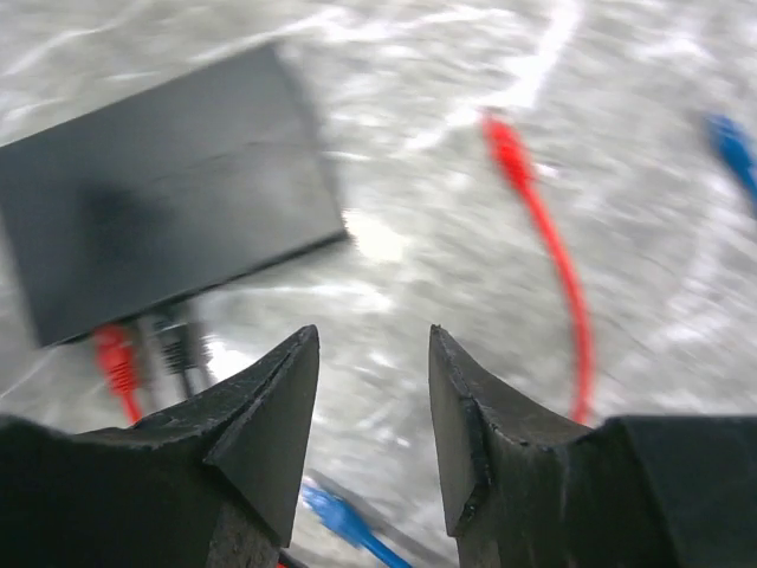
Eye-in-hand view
Q1. By how much should the gripper move forward to bring its tips level with the blue plug near (729, 141)? Answer in cm.
A1. About 12.3 centimeters, forward only.

Q2. By how much should the gripper move forward to bring its tips level with the red plug near (111, 340)? Answer in cm.
A2. About 4.0 centimeters, forward only.

Q3. left/right distance from the fingertips to the blue plug near (729, 141)
Answer in cm.
A3. 17.7 centimeters to the right to line up with the blue plug near (729, 141).

